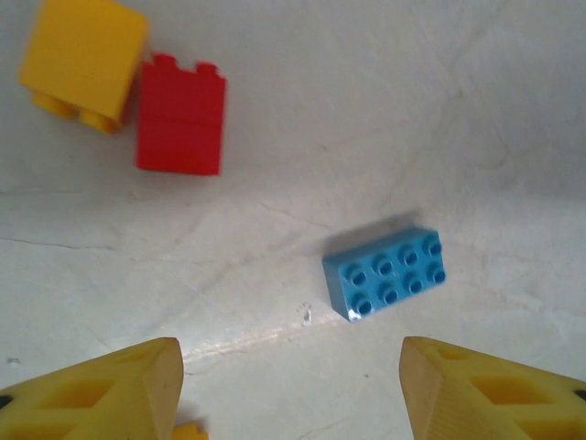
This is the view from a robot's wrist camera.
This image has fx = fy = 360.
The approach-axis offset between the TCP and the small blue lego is 8.7 cm.
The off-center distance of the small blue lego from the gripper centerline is 4.4 cm to the right.
